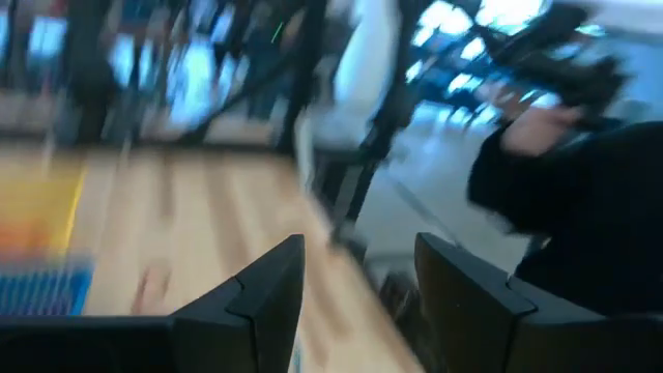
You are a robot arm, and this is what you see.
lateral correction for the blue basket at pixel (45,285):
Left.
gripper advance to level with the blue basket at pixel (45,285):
6.1 in.
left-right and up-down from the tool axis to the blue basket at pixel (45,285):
Left by 10.7 in and down by 5.0 in.
